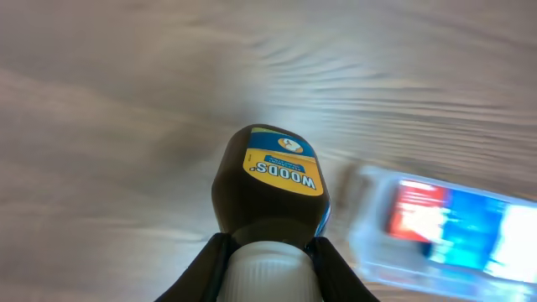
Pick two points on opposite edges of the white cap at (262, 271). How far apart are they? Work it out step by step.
Physical size ≈ 2.5 cm
Opposite edges: (226, 271), (314, 271)
Size in the image = 314 − 226 = 88 px
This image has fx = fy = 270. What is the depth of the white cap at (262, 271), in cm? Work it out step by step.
Depth = focal length × physical size / size in the image = 270 × 2.5 / 88 = 7.7 cm
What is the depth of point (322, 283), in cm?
7.5
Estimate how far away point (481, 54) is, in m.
0.387
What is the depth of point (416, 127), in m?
0.395
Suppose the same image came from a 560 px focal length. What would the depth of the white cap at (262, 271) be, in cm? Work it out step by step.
Depth = focal length × physical size / size in the image = 560 × 2.5 / 88 = 15.9 cm
